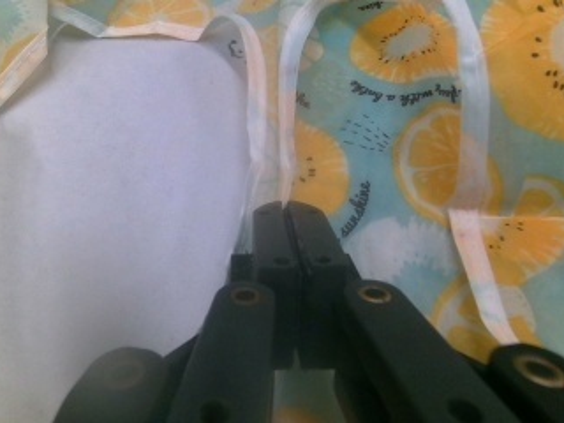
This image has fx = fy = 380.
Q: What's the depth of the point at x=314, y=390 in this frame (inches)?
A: 3.1 in.
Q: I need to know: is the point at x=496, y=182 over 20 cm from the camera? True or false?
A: False.
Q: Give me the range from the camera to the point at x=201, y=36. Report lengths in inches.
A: 6.4 in.
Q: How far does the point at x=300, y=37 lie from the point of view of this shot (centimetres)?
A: 14.4 cm.
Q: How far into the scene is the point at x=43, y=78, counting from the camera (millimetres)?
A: 153 mm.
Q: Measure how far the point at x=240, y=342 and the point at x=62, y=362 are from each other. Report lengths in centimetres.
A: 7.0 cm.
